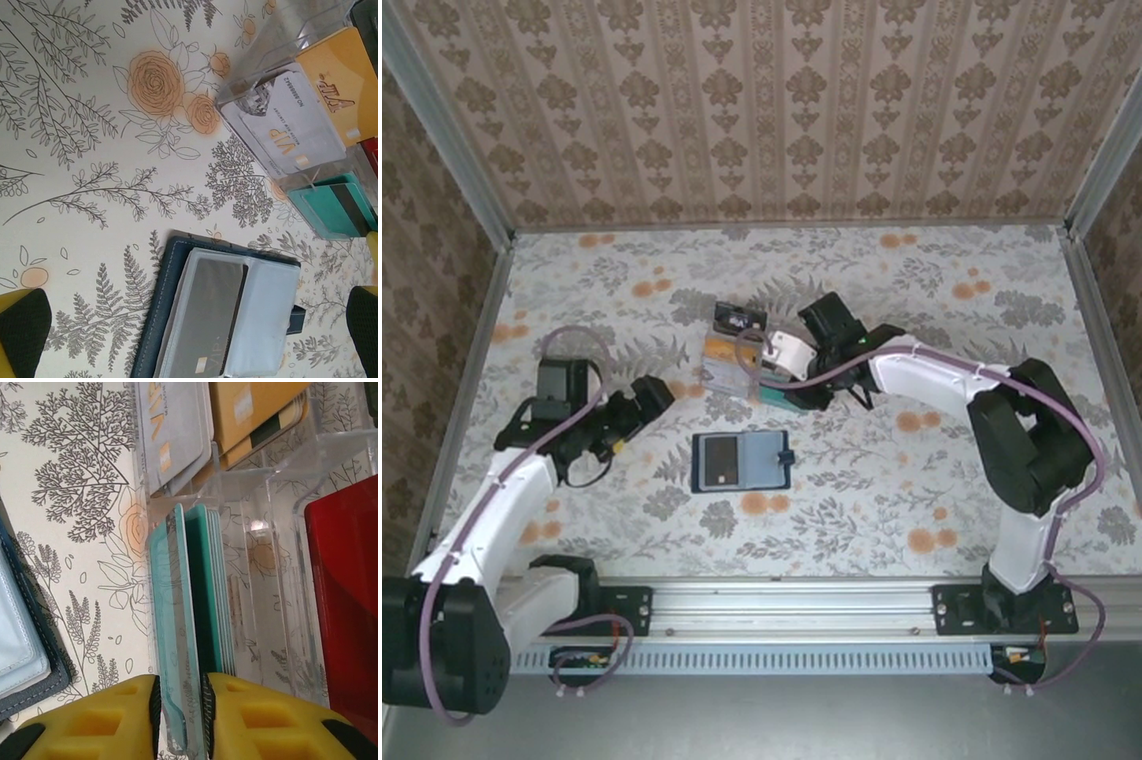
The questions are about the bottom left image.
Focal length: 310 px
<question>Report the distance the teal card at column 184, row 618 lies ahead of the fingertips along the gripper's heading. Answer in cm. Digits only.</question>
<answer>1.1</answer>
